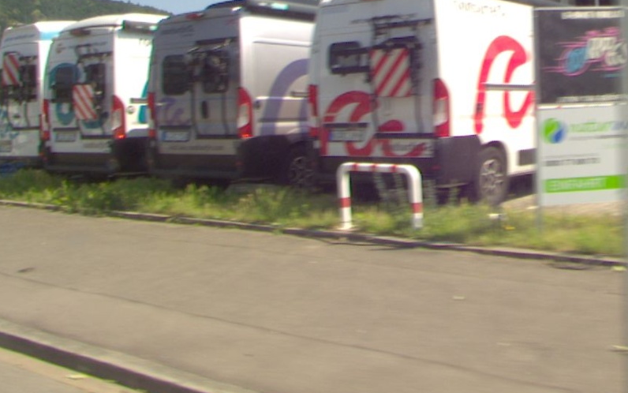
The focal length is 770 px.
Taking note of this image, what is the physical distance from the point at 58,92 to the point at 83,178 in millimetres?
1448

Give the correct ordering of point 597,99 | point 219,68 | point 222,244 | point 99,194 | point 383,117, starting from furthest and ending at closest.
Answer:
1. point 99,194
2. point 219,68
3. point 383,117
4. point 222,244
5. point 597,99

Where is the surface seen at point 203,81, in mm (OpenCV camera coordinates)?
(-1377, -1440, 10421)

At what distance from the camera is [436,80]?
8097mm

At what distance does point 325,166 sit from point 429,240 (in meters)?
2.44

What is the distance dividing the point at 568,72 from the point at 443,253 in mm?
1891

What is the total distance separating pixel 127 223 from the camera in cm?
980

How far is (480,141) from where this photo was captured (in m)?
8.34

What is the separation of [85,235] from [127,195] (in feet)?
4.63

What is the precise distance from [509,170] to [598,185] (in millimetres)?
2305

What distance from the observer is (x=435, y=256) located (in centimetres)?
669

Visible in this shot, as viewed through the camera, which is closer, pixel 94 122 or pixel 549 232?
pixel 549 232

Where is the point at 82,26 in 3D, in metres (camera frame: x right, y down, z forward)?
(-3.51, -2.57, 12.80)

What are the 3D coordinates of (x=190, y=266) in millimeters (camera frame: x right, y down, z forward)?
(-1047, 577, 7269)

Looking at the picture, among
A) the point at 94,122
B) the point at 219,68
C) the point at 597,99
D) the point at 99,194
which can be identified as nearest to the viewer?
the point at 597,99

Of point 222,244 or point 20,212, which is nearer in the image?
point 222,244

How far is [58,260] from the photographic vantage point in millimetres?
8030

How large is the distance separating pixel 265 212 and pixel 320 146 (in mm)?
1047

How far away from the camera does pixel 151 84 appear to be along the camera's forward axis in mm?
11113

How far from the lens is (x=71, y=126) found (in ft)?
42.7

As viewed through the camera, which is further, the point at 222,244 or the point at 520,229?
the point at 222,244

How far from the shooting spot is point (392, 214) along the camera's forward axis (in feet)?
24.8

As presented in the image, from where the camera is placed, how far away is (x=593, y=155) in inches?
263
